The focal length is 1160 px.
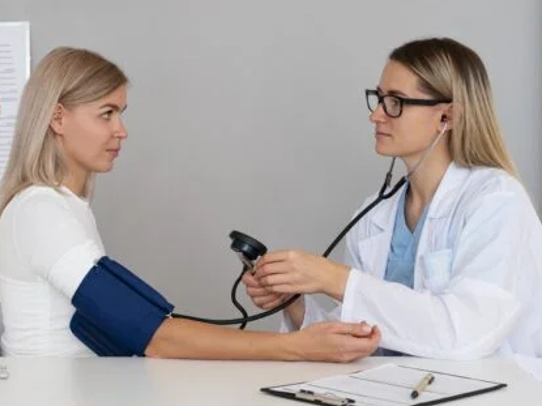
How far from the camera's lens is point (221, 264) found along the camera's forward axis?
4.42 metres

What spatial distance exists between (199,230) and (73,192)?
5.54 feet

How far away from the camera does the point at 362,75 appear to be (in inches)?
173

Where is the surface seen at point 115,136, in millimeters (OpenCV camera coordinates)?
(-377, -162, 2803)

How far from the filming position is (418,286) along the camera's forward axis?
2780 millimetres

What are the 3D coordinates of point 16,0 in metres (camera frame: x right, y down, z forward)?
(-0.96, -0.76, 4.34)

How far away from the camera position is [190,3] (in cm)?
438

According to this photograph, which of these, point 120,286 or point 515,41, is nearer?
point 120,286

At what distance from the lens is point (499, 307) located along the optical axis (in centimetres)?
249

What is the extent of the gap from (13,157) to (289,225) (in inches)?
73.6

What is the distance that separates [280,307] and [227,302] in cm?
176

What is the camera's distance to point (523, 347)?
2722mm

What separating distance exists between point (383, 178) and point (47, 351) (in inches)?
85.2

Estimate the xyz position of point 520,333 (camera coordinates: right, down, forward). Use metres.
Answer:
(0.58, 0.31, 2.72)

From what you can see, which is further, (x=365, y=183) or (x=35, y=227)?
(x=365, y=183)

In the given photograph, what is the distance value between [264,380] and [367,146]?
237cm

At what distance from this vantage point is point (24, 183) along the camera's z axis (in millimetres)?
2642

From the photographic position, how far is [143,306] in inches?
92.9

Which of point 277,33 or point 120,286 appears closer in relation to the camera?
point 120,286

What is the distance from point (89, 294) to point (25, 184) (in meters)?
0.42

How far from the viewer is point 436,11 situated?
14.5 feet
